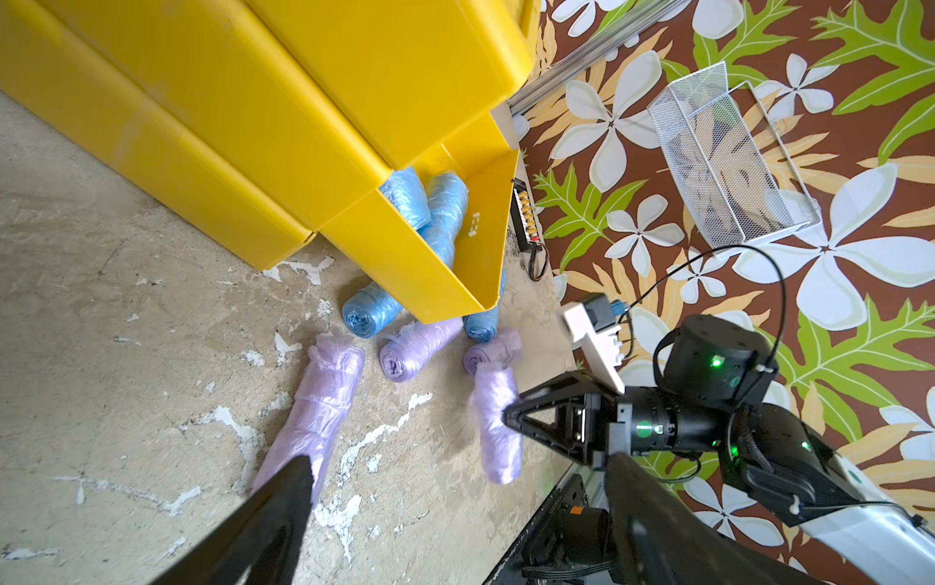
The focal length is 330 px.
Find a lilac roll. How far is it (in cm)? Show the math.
Location: (495, 393)
Opposite edges: (490, 363), (502, 483)
Apparent size = √((502 − 490)² + (483 − 363)²) = 121 px
True size ≈ 11.2 cm
Depth = focal length × true size ÷ apparent size = 330 × 11.2 ÷ 121 = 30.5 cm
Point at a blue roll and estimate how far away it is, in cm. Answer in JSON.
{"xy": [482, 323], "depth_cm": 40.0}
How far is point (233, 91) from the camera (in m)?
0.14
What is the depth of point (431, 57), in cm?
11.3
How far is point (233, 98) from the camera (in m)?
0.14
